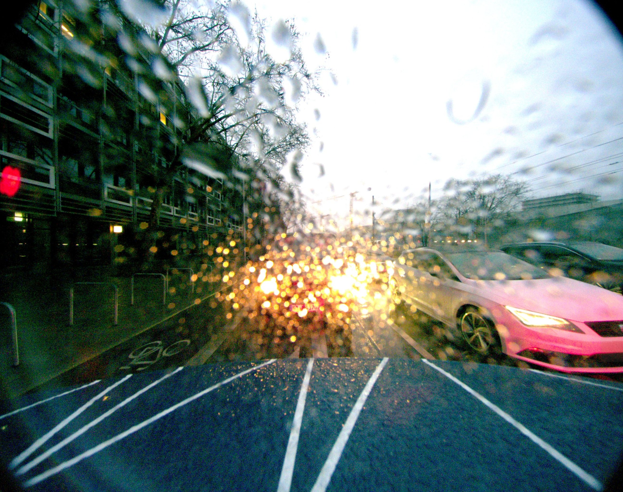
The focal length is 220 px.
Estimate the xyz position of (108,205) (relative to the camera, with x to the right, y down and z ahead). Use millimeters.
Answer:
(-13101, -2741, 14020)

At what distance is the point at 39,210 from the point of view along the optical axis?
10.4 m

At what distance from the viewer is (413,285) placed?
455 cm

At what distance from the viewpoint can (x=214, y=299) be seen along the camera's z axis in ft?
24.0

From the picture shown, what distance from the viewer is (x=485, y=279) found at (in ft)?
14.1

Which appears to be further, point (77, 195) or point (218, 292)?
point (77, 195)

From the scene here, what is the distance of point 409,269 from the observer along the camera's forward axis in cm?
506

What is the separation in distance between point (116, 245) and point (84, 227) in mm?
4741

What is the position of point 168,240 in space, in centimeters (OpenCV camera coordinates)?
(-1533, -81, 2321)

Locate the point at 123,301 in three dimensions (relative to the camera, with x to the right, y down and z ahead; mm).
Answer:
(-5879, 1652, 6791)

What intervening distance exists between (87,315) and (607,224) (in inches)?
2078

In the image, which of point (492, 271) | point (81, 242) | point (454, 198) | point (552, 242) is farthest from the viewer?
point (454, 198)

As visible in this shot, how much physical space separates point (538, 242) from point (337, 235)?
151 ft

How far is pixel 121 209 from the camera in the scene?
15.1m

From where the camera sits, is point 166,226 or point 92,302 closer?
point 92,302

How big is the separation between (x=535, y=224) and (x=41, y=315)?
59486 millimetres

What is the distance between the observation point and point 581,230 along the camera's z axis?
33.2 meters

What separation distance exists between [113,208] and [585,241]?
5709 centimetres

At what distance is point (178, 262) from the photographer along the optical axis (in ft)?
67.7

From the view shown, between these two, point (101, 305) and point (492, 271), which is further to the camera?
point (101, 305)

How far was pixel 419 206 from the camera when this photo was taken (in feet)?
231

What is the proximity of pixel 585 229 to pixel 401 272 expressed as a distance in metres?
47.7

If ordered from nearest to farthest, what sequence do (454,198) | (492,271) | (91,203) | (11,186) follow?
(492,271), (11,186), (91,203), (454,198)
